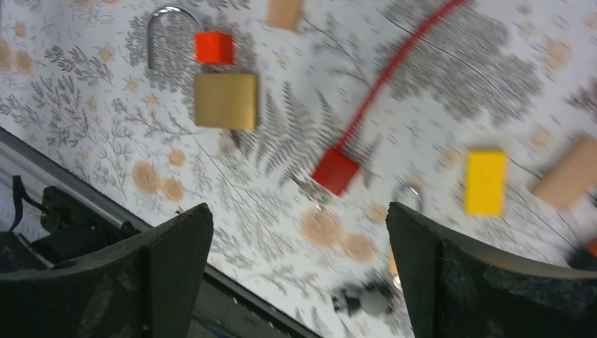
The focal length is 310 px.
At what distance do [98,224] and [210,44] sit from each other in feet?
0.925

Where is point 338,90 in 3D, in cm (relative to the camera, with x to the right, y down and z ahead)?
(3.2, -7.1, 26.2)

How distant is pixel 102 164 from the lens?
0.374 meters

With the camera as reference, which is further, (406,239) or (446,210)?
(446,210)

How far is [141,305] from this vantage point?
0.084m

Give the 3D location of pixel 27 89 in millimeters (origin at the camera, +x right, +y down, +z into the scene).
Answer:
(-352, -107, 387)

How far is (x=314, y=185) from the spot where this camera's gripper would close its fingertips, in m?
0.141

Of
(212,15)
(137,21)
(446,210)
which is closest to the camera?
(446,210)

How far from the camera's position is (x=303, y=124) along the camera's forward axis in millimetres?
279

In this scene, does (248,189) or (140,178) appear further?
(140,178)

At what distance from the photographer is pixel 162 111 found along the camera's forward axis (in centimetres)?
32.6

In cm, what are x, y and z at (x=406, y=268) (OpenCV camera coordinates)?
(4.2, 3.9, 12.2)

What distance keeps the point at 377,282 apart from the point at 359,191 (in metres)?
0.092

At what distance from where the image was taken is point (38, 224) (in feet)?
1.426

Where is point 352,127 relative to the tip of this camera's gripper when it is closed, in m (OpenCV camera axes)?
(0.044, -0.056, 0.108)

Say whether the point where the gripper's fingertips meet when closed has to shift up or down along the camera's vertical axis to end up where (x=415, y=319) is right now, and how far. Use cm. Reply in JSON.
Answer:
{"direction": "down", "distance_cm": 3.7}

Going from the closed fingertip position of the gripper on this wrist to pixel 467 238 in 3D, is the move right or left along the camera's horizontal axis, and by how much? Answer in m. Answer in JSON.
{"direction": "right", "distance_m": 0.054}

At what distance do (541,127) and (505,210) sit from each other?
0.221ft

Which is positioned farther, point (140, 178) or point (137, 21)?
point (140, 178)

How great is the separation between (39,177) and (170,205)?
217 millimetres

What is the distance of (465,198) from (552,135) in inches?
2.92

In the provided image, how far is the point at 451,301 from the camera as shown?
3.38 inches

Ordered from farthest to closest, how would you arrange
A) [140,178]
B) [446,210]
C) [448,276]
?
[140,178]
[446,210]
[448,276]

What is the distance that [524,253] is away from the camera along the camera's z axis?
0.800 ft

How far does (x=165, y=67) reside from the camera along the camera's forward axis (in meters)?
0.314

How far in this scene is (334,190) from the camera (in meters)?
0.265

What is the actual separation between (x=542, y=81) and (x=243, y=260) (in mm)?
312
